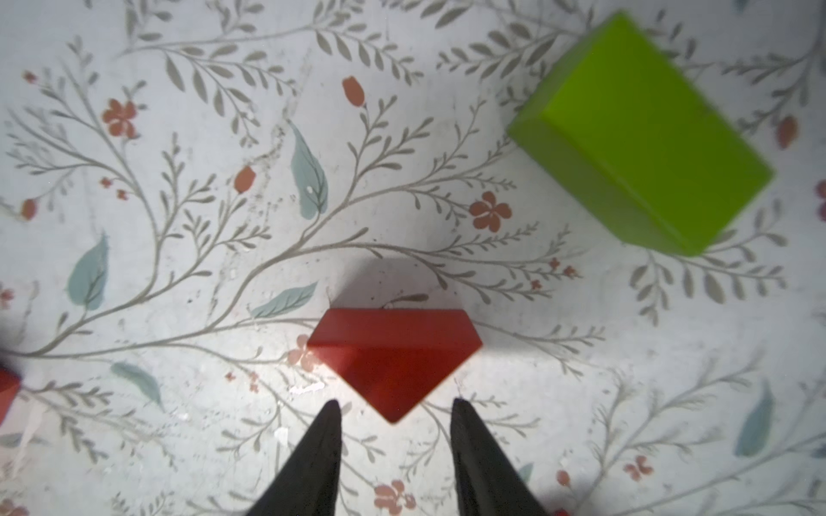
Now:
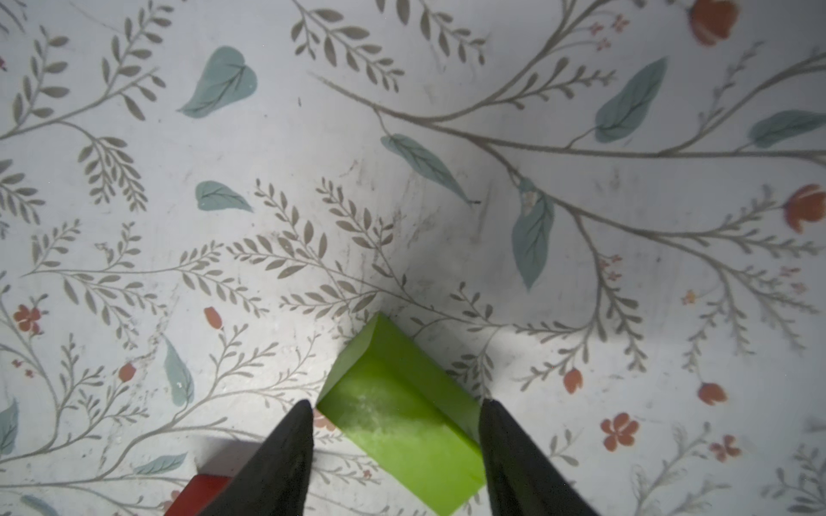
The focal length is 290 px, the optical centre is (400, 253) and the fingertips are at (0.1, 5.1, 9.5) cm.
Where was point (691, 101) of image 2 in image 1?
out of view
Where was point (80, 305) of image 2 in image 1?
[186, 92]
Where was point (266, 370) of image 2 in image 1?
[418, 158]
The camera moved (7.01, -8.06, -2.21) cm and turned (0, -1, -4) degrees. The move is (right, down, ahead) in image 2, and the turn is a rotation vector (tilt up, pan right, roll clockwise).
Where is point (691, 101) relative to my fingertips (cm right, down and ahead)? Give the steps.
Match in image 1: out of view, so can't triangulate
Estimated depth ≈ 10.3 cm
Right of the camera ≈ 10.4 cm
Down from the camera ≈ -5.0 cm
From the fingertips = (right, down, depth) - fingertips = (10.4, -5.0, 10.3) - (0.1, 5.1, 9.5) = (10.3, -10.1, 0.8) cm
Would closing now pinch that exact spot? no
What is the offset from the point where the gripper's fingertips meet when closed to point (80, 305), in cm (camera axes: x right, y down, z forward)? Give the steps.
Match in image 1: (186, 92)
Lens distortion: small
Corrected for the turn = (186, 92) rotated by (0, 1, 4) degrees = (205, 80)
Disparity in y = 80 - 305 = -225 px
Pixels from centre = 80 - 253 = -173 px
Depth = (focal length · move down - pixels from centre · move ahead) / disparity = (290 · (-8.06) - (-173) · (-2.21)) / (-225) = (-2337.4 - 382.33) / (-225) = -2719.73 / (-225) = 12.1 cm
Right of the camera = (x - centre x) · depth / focal length = (80 - 400) · 12.1 / 290 = -13.4 cm
Down from the camera = (y - centre y) · depth / focal length = (305 - 253) · 12.1 / 290 = 2.2 cm
From the fingertips = (right, down, depth) - fingertips = (-13.4, 2.2, 12.1) - (0.1, 5.1, 9.5) = (-13.5, -2.9, 2.6) cm
Would closing now pinch that exact spot? no
